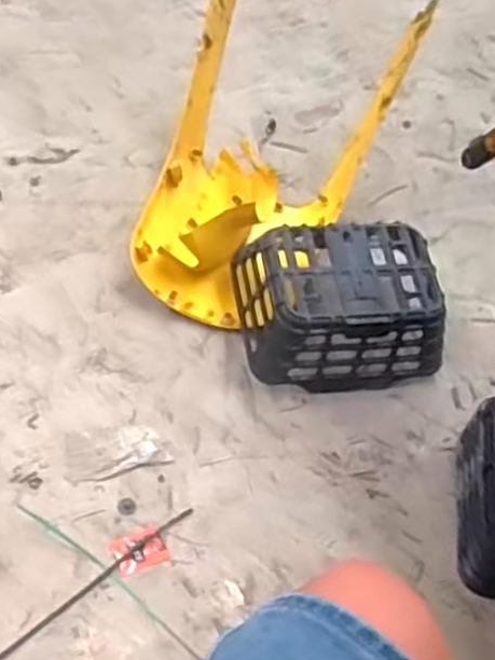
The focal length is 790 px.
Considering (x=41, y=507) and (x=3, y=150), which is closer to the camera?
(x=41, y=507)

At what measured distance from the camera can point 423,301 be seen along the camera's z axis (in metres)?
1.218

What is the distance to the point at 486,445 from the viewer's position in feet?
3.548

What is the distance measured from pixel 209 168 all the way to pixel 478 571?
0.850 meters

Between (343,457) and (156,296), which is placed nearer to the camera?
(343,457)

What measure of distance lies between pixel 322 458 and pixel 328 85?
3.066ft

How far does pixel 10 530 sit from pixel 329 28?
4.690ft

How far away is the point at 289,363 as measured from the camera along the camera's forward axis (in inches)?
47.19

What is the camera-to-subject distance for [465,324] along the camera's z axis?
1.366m

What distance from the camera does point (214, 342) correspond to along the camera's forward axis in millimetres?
1296

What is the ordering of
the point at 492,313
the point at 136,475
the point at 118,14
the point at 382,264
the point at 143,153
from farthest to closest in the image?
the point at 118,14, the point at 143,153, the point at 492,313, the point at 382,264, the point at 136,475

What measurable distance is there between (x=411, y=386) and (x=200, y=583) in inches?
19.40

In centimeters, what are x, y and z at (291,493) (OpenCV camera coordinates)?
(6.2, 23.8, 112.7)

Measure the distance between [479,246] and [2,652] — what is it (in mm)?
1083

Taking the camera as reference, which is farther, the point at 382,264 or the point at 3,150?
the point at 3,150

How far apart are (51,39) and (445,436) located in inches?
48.74

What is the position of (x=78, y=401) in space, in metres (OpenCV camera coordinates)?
(-0.258, 0.111, 1.172)

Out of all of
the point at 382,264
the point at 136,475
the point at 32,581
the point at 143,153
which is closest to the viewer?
the point at 32,581

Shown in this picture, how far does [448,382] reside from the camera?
131.2 cm

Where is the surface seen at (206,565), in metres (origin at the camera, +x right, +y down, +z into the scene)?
(-0.055, 0.319, 1.031)

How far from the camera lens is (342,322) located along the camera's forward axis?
1.196 m

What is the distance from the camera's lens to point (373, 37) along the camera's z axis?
1929 millimetres

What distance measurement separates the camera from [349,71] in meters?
1.828
